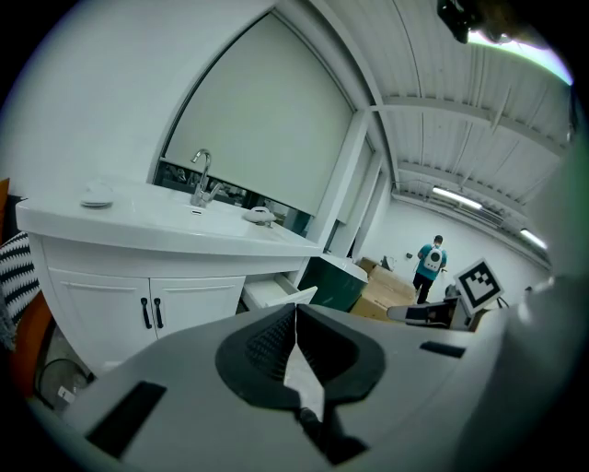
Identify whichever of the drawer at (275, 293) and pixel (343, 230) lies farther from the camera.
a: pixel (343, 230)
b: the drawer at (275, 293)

a

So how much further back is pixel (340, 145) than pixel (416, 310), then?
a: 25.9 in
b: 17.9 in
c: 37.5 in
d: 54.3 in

d

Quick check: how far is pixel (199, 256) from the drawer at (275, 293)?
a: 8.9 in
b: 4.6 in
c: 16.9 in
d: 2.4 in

c

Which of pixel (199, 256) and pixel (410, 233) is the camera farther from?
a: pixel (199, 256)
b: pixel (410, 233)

b

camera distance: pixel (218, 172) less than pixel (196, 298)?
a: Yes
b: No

b

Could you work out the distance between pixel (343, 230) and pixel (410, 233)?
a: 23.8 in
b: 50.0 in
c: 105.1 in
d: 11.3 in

c

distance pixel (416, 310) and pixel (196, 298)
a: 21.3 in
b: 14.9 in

a

